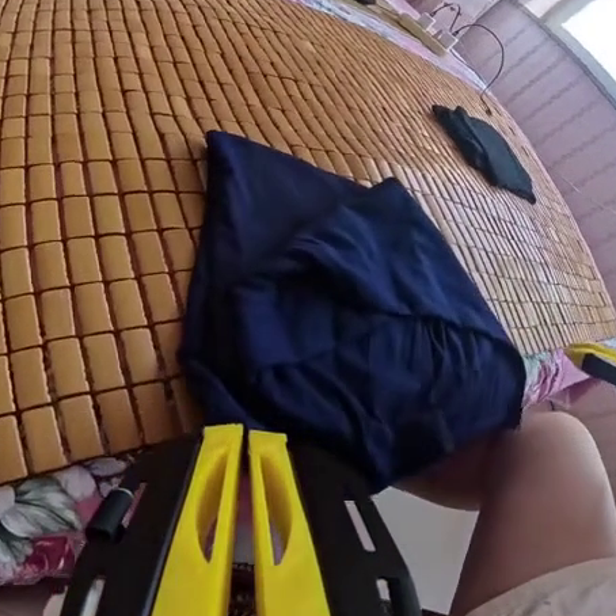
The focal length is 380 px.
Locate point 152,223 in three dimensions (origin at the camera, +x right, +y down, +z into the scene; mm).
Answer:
(-123, -75, 303)

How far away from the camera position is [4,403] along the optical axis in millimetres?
185

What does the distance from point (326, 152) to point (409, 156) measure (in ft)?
0.599

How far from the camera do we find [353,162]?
498 millimetres

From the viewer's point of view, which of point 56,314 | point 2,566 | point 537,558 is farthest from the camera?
point 537,558

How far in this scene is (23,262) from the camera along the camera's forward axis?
23.4cm

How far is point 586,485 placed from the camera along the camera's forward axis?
1.129ft

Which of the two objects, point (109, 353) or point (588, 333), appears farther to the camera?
point (588, 333)

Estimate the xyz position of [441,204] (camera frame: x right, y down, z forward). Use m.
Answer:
(0.200, -0.163, 0.574)

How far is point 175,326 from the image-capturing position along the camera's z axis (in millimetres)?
271

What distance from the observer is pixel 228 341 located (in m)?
0.266

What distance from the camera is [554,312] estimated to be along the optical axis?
668 millimetres

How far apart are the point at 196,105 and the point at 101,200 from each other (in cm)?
18.7

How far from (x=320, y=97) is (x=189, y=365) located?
0.478 metres

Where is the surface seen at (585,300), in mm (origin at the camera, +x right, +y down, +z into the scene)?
(675, -66, 833)

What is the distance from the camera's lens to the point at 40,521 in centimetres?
16.9

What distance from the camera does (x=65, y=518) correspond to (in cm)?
17.7

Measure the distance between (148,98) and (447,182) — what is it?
458mm

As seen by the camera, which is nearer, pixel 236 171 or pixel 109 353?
pixel 109 353

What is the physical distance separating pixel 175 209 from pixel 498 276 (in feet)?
1.581

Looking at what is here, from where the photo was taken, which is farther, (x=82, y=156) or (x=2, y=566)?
(x=82, y=156)

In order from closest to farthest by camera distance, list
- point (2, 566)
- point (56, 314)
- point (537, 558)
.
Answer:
1. point (2, 566)
2. point (56, 314)
3. point (537, 558)

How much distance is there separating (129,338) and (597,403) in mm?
1995
